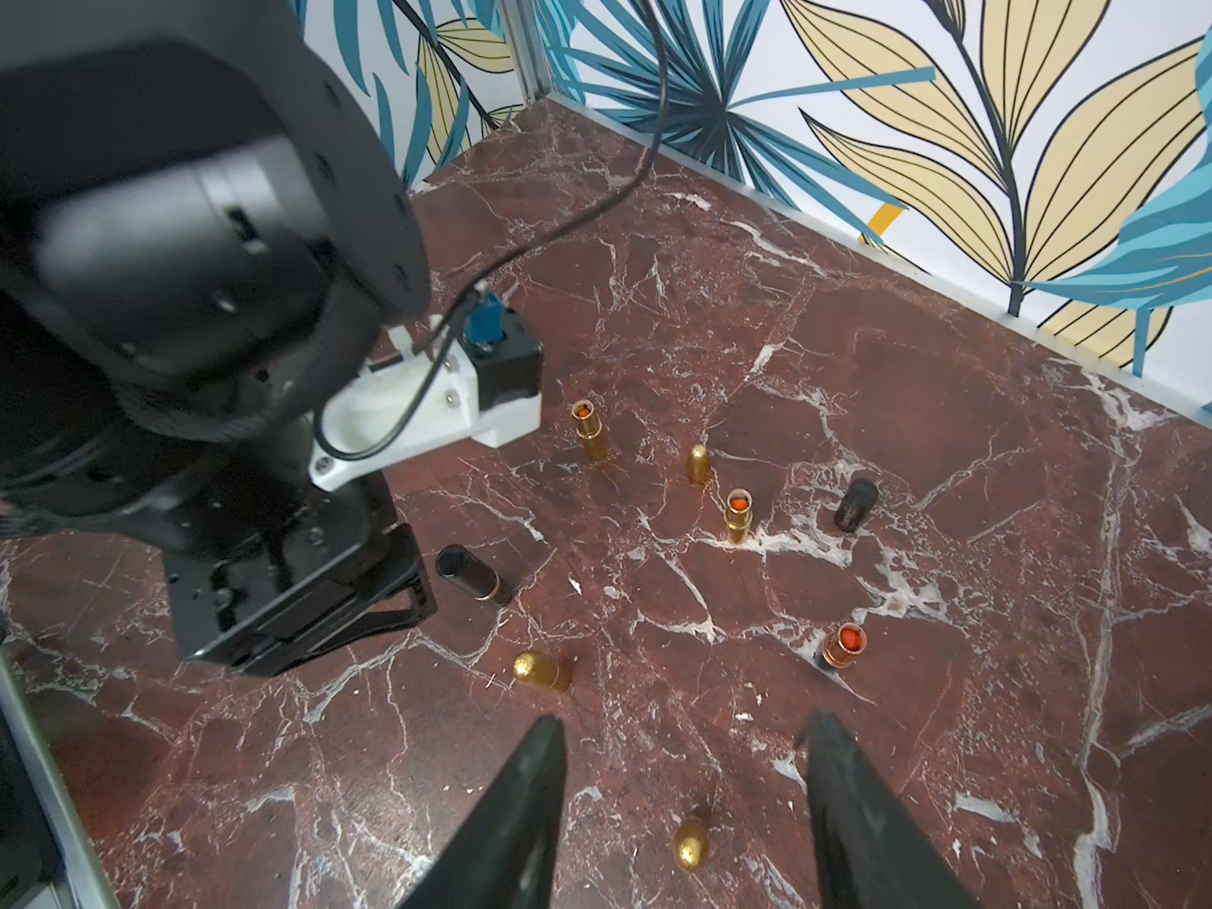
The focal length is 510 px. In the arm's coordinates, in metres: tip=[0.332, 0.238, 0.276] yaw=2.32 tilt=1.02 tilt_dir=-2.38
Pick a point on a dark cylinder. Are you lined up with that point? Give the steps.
Dark cylinder: at (863, 494)
Spot straight below the gripper: (687, 775)
Error right in the picture ≈ 0.120 m
Error up in the picture ≈ 0.155 m
Picture right, in the arm's axes = (cos(yaw), sin(yaw)) = (cos(2.32), sin(2.32)) = (-0.681, 0.732)
Picture up, in the arm's axes = (-sin(yaw), cos(yaw)) = (-0.732, -0.681)
Move = error right × picture right + error up × picture up = 0.120 × (-0.681, 0.732) + 0.155 × (-0.732, -0.681) = (-0.195, -0.018) m
Target = tip + move = (0.332, 0.238) + (-0.195, -0.018) = (0.137, 0.220) m
Distance to move = √((-0.195)² + (-0.018)²) = 0.196 m
Lined up (within 0.02 m)? 0.196 ≥ 0.02, so no
